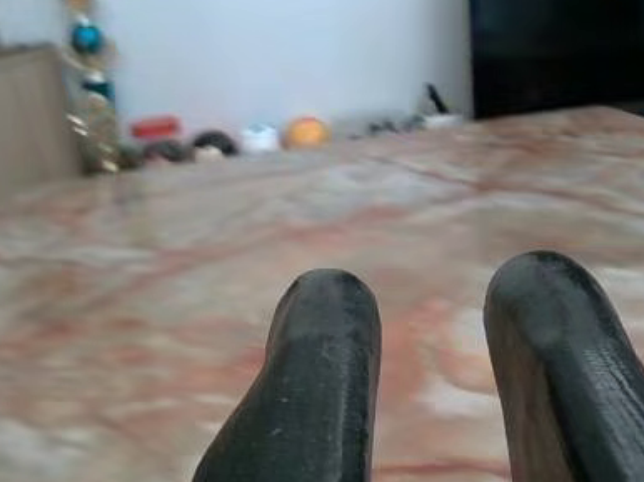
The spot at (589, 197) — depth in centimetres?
I'd say 62.2 cm.
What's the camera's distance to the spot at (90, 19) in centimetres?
That's 147.5 cm.
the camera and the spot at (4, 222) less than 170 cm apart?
Yes
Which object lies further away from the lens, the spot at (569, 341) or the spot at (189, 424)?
It's the spot at (189, 424).
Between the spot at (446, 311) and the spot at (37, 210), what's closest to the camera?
That's the spot at (446, 311).
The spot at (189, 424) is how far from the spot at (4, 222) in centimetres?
They're about 56.3 cm apart.
